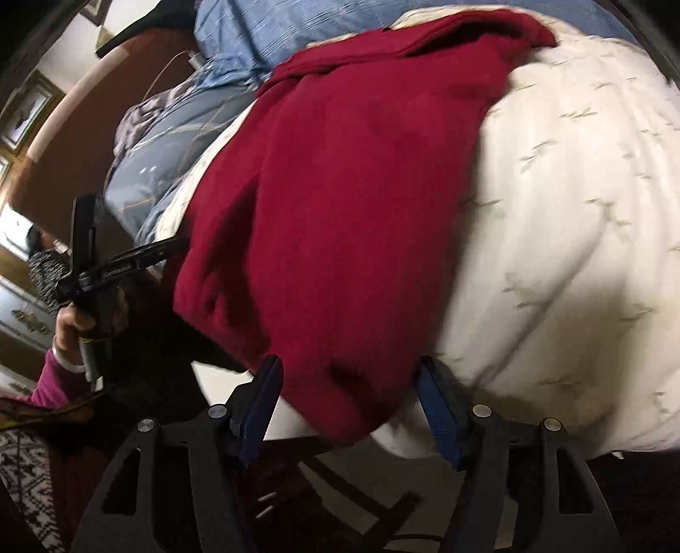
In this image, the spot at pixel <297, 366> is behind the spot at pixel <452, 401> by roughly 50 mm.
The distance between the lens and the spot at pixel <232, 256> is 163 mm.
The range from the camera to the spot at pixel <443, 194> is 100 mm.
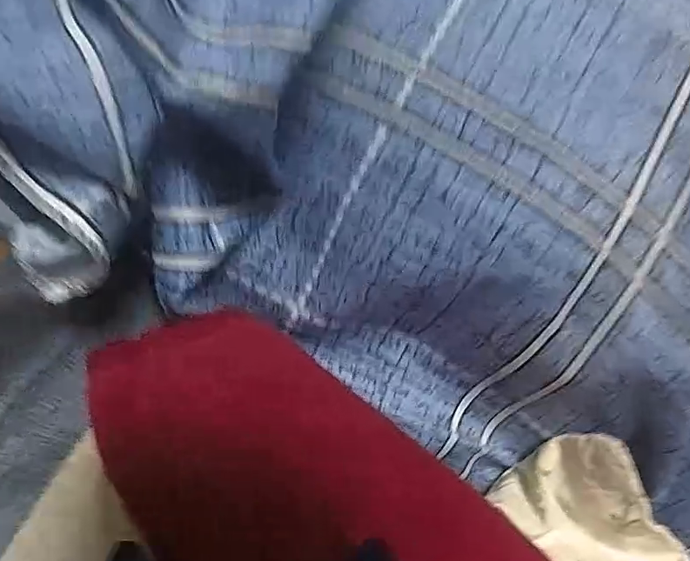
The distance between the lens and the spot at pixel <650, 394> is 159 mm.
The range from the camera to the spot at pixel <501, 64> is 142 mm.
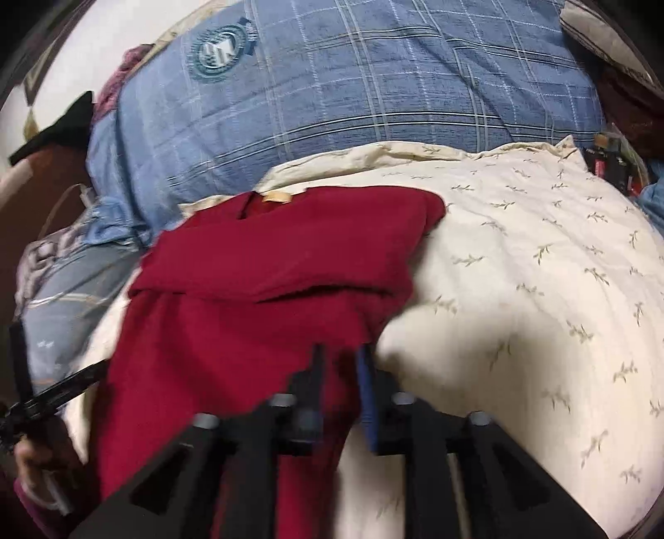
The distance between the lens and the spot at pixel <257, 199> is 365 mm.
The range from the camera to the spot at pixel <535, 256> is 151 mm.
